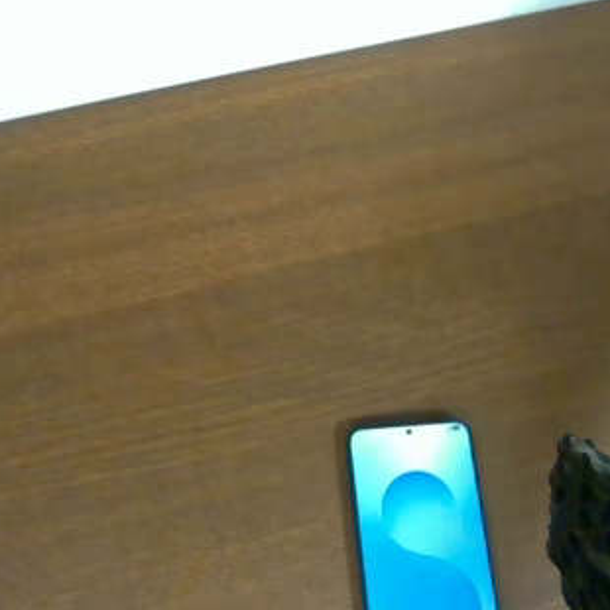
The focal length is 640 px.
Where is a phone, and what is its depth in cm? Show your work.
Position in the image: (424, 559)
Edges: (355, 522), (481, 510)
Span in the image = sqrt((481 - 355)^2 + (522 - 510)^2) = 127 px
True span: about 7.5 cm
Depth = focal length * true span / span in the image = 640 * 7.5 / 127 = 37.8 cm
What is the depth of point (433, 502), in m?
0.38
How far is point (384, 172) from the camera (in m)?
0.44
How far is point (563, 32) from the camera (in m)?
0.48
